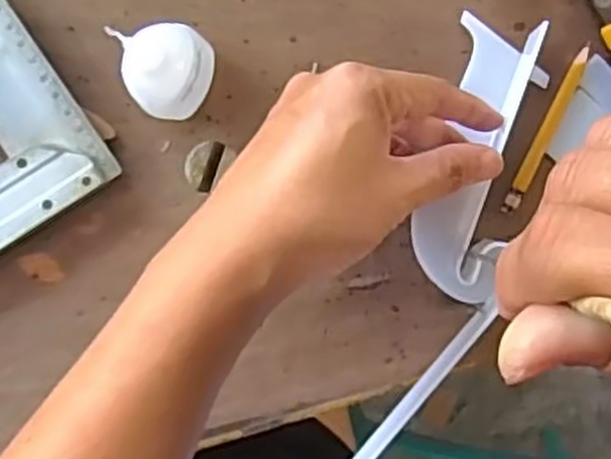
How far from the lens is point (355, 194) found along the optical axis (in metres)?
0.33

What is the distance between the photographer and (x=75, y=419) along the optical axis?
0.29 metres

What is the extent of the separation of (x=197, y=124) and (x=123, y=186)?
4.6 centimetres

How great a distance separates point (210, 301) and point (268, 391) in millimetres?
144

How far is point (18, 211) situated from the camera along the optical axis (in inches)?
16.47

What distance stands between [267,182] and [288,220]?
0.067 feet

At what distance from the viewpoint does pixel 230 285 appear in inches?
11.83

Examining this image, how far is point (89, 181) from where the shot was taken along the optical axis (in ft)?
1.37

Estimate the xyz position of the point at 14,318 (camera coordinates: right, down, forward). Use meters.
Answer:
(-0.137, 0.040, 0.437)

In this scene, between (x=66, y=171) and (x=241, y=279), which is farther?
(x=66, y=171)

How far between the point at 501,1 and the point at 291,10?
112 mm

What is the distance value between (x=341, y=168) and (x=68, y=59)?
0.17m

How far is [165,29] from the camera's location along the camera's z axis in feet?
1.22

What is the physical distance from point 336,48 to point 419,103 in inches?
3.22

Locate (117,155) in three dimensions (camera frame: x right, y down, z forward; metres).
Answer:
(-0.091, -0.038, 0.425)

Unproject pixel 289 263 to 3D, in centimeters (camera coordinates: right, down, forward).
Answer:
(-0.5, 1.2, 31.1)

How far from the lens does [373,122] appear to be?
0.34 metres

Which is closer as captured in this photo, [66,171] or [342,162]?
[342,162]

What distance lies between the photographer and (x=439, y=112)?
36.9 cm

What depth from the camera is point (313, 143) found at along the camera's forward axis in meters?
0.33
